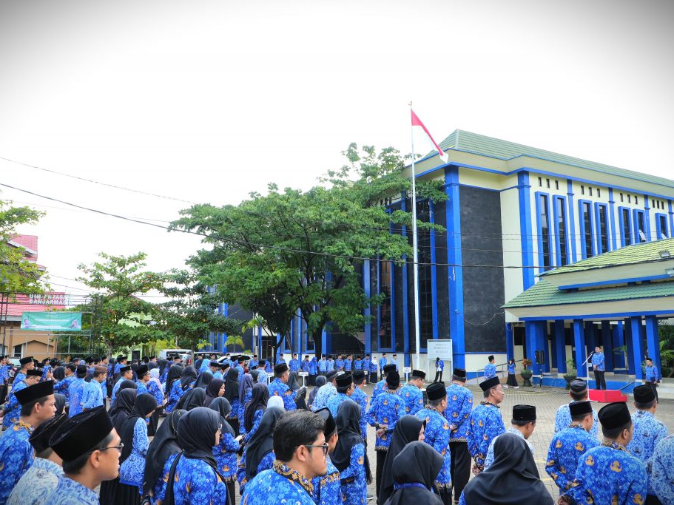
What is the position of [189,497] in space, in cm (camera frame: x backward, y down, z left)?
(-395, 182, 110)

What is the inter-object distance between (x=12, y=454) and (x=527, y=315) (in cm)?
2482

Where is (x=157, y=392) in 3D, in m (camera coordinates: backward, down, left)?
(-10.80, 2.86, 3.66)

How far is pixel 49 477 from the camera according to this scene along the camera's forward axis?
10.2ft

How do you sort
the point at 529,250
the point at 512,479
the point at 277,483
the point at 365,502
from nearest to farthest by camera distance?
the point at 277,483 → the point at 512,479 → the point at 365,502 → the point at 529,250

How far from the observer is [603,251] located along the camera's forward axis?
33.7m

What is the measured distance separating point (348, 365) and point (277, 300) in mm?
5620

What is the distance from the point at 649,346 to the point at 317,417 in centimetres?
2239

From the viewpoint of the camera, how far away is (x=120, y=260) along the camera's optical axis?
29528mm

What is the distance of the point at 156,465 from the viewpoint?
484 centimetres

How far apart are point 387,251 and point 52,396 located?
23.4 metres

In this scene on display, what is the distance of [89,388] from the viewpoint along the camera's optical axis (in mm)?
9653

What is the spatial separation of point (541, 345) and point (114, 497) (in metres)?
24.1

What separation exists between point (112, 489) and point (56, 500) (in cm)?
384

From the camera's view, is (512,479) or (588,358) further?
(588,358)

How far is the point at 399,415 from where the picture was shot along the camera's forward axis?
7318mm

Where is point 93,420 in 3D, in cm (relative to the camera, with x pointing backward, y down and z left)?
(-282, 90, 130)

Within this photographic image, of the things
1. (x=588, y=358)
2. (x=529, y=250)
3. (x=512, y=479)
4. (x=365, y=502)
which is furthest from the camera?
(x=529, y=250)

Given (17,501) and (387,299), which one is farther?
(387,299)

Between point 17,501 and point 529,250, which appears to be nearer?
point 17,501

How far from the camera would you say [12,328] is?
26.8 meters

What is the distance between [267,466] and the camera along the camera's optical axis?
17.7 feet

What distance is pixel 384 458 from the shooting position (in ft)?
25.5
